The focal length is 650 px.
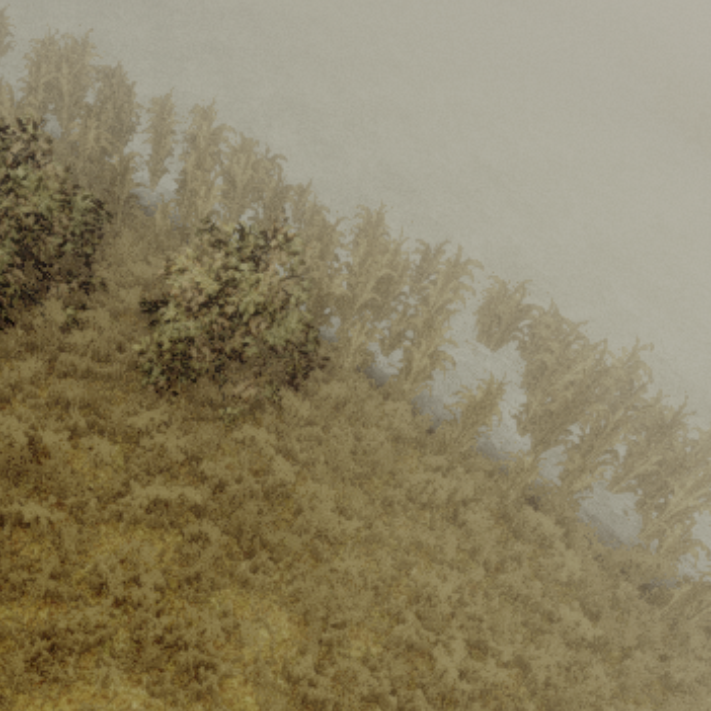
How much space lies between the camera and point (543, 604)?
936 centimetres

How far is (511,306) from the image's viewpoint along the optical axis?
14204mm

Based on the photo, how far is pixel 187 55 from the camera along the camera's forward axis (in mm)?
23808

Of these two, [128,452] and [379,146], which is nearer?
[128,452]

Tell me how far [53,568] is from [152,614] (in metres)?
1.30

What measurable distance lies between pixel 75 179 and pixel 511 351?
10498 millimetres

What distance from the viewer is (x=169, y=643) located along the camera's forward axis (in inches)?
272

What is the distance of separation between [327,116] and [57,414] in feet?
58.6

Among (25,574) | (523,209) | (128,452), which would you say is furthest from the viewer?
(523,209)

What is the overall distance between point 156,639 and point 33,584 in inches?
60.7

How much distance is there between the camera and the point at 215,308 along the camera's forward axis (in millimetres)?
9117

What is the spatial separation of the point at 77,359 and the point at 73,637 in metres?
4.56

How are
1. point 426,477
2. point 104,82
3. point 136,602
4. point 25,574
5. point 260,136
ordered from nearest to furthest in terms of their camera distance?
point 25,574
point 136,602
point 426,477
point 104,82
point 260,136

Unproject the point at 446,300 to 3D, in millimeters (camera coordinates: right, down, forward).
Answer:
(1742, -1056, 13674)

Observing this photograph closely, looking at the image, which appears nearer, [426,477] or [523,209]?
[426,477]

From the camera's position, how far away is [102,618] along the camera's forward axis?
643 cm

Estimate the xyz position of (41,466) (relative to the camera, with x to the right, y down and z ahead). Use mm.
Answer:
(-4073, 1448, 7812)

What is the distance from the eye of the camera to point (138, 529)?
26.4 feet

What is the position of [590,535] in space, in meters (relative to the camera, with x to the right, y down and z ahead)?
(3.63, 2.90, 10.73)

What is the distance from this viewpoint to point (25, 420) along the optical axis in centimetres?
840

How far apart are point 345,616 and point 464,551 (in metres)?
2.67

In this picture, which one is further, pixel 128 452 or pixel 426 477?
pixel 426 477
